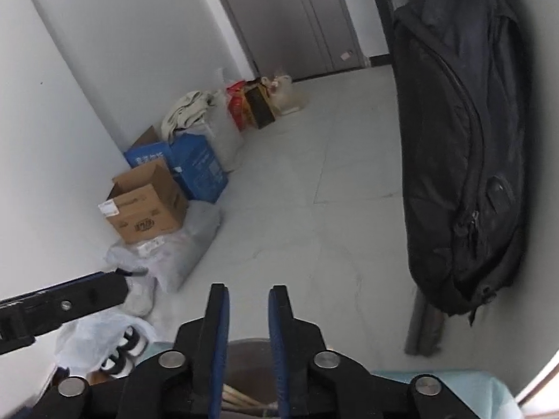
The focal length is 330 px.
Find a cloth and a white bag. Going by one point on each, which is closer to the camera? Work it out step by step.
Cloth: at (192, 106), depth ≈ 139.0 cm
White bag: at (168, 258), depth ≈ 112.4 cm
Comparison: 112.4 < 139.0
Closer to the camera: white bag
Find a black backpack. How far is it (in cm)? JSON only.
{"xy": [460, 65], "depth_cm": 21.8}
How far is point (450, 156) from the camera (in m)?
0.25
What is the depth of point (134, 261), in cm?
118.3
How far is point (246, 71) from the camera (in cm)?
239.1
